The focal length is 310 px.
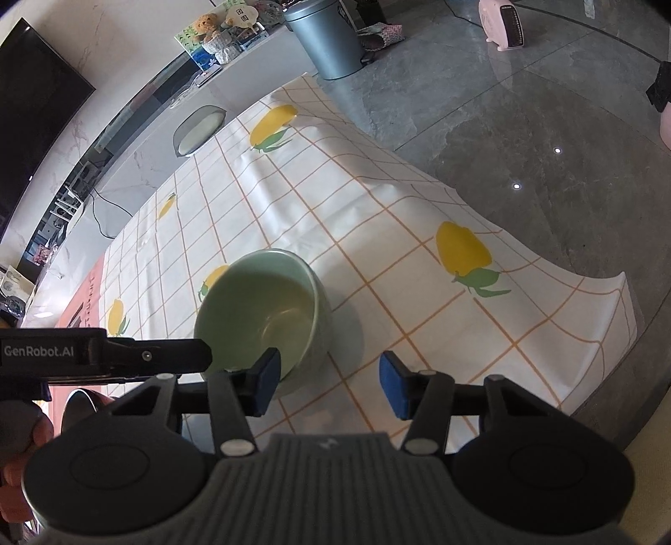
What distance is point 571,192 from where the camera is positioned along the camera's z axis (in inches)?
21.41

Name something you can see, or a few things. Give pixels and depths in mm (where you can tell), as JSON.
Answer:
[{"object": "grey bin", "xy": [327, 38], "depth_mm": 1016}, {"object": "bowl", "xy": [263, 314], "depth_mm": 226}, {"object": "dark round dish", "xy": [79, 403]}]

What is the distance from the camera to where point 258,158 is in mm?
361

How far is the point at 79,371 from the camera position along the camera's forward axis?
4.01 inches

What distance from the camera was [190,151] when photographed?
1095mm

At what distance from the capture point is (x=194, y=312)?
11.44 inches

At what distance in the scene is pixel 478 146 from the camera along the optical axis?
715 mm

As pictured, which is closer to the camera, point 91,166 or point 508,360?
point 508,360

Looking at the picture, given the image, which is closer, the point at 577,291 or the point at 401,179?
the point at 577,291

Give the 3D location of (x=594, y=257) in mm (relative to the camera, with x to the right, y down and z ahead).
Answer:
(537, -51, 470)

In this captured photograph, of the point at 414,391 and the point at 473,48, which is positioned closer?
the point at 414,391

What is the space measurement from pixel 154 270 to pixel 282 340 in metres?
0.250

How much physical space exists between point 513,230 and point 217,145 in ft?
1.959

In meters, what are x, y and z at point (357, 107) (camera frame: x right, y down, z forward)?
(0.097, -0.637, 1.022)

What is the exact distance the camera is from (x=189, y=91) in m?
1.216

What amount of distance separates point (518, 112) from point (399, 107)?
400 millimetres

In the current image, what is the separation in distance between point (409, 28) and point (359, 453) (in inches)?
71.51

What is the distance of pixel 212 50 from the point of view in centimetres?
109.1
